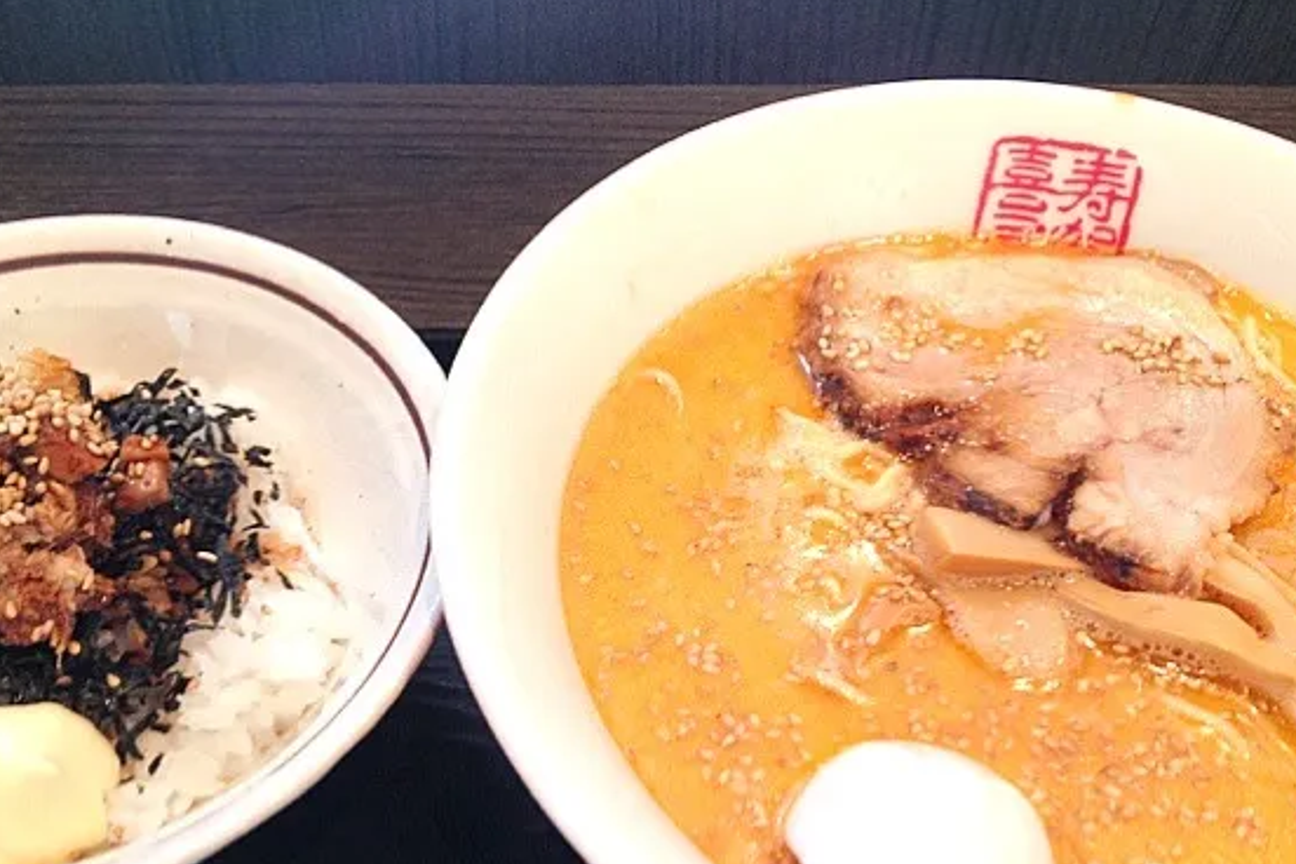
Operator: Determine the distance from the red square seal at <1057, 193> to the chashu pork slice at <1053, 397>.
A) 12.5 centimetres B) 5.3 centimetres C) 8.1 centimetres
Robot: B
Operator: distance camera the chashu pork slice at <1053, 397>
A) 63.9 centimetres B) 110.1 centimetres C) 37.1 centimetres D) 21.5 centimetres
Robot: C
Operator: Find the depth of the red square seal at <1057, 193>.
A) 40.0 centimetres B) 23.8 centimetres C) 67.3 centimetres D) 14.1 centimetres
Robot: A
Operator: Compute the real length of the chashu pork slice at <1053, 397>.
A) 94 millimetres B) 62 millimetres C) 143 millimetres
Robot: A
